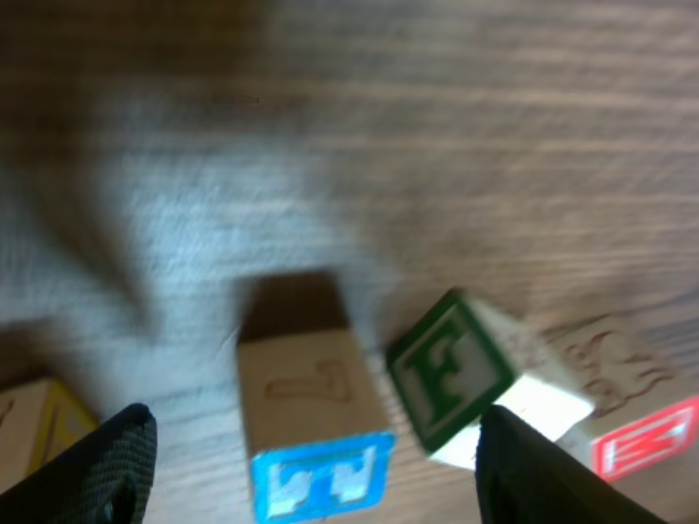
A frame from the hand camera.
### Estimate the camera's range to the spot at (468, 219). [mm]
Approx. 108 millimetres

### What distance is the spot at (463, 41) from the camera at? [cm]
Approx. 8.4 centimetres

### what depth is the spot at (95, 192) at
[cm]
Approx. 8.0 centimetres

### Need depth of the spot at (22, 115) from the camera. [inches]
Approx. 2.7 inches

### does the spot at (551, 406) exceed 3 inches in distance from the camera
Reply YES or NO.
YES

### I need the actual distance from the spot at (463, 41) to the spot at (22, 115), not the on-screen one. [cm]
Approx. 7.4 centimetres

